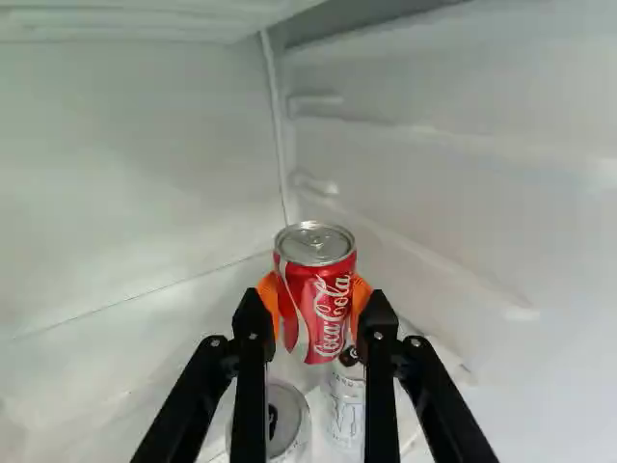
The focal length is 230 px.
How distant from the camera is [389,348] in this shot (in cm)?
12.1

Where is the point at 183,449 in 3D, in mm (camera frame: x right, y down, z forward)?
(-50, 79, 86)

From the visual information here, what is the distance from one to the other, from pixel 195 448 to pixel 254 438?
0.034 meters

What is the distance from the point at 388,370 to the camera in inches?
4.27

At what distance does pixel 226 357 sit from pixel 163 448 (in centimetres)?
4.2

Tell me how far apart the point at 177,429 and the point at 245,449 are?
27mm

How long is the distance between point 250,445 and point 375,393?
2.05 inches

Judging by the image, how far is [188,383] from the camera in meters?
0.101

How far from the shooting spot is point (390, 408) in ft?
0.301

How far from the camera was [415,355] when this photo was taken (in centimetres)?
11.7

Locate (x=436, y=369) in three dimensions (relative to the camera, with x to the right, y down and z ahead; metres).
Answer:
(0.056, 0.061, 0.108)

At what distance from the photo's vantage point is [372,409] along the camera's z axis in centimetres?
9.2

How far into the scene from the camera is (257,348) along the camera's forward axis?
11.8 cm

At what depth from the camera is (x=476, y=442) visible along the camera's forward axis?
0.079 metres

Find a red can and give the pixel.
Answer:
(314, 288)
